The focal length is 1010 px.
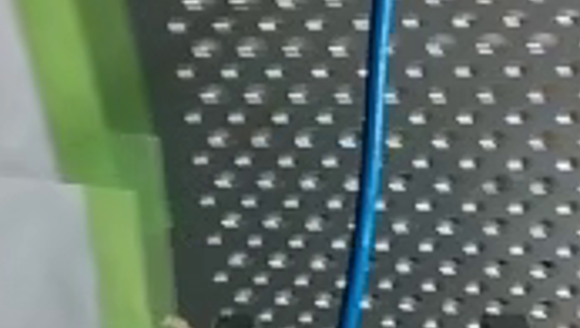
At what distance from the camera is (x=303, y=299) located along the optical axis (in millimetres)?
471

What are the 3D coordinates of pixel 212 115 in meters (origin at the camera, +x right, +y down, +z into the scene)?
(-0.033, -0.021, 0.446)

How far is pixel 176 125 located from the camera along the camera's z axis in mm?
453

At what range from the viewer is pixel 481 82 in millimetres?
408

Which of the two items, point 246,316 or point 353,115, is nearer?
point 353,115

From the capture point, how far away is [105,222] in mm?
484

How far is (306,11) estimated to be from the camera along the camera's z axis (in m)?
0.416

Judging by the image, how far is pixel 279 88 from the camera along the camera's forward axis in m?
0.432

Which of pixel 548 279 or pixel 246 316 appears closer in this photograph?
pixel 548 279

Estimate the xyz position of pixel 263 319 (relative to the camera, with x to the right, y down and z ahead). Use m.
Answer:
(-0.013, 0.075, 0.482)

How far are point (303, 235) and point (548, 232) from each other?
0.109 meters

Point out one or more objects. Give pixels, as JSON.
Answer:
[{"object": "blue cable", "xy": [377, 138]}]

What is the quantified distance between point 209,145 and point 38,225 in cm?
10.4

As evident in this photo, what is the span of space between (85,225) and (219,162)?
0.264ft

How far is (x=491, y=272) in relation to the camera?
0.441m

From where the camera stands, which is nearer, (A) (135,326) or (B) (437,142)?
(B) (437,142)

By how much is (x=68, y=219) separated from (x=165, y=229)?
0.050m

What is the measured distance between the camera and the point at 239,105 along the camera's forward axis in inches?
17.36
